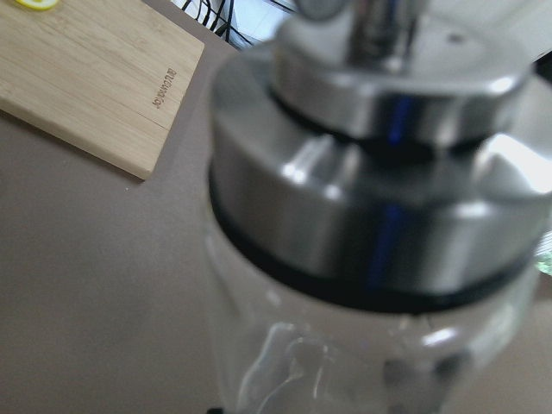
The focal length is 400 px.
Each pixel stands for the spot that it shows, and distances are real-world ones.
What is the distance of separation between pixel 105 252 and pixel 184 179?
12.2 cm

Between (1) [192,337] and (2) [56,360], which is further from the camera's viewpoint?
(1) [192,337]

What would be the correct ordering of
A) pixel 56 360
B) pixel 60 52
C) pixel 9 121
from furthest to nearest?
pixel 60 52, pixel 9 121, pixel 56 360

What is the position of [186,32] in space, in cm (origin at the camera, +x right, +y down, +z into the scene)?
(-12.0, -23.1, 53.1)

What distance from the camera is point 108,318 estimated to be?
33.3cm

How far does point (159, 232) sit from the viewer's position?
1.303 feet

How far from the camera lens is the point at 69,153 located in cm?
37.7

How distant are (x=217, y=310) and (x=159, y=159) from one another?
0.174 metres

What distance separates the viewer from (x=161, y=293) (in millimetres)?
370

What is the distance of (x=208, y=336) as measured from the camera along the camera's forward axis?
37.8 cm

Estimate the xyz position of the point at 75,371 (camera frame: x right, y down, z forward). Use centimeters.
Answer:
(-15.4, 12.6, 30.3)

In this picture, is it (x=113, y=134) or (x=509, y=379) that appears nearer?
(x=113, y=134)

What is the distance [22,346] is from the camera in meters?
0.290

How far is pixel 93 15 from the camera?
448 millimetres

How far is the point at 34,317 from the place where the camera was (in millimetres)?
302

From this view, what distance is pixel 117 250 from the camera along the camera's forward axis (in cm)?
36.4

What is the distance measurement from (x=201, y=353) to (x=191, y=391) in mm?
33

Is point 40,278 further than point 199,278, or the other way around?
point 199,278

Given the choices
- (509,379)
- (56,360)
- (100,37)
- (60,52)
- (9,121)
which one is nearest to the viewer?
(56,360)

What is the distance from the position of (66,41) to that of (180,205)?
0.205m

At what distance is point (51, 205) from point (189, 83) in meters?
0.228

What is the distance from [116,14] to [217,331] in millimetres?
382

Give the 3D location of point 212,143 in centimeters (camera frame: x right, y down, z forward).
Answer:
(-7.9, -7.6, 48.9)
